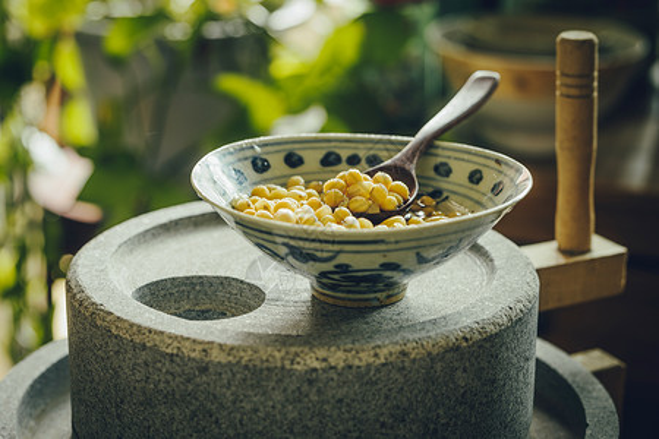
The pile of yellow soybeans is how far from the camera? -> 63.9 cm
Using depth, how far is the pile of yellow soybeans at column 341, row 201 from point column 210, row 243? -> 12.1 cm
What distance is the wooden handle at column 576, row 139 from the camera at? -> 72.5 cm
Which of these two is further from the camera: point column 210, row 243, point column 84, row 365? -> point column 210, row 243
Estimate how far from the lens point column 242, row 365 is. -> 58.6 cm
Compute the depth of point column 359, row 347 in camera coordinates. -> 58.8 cm
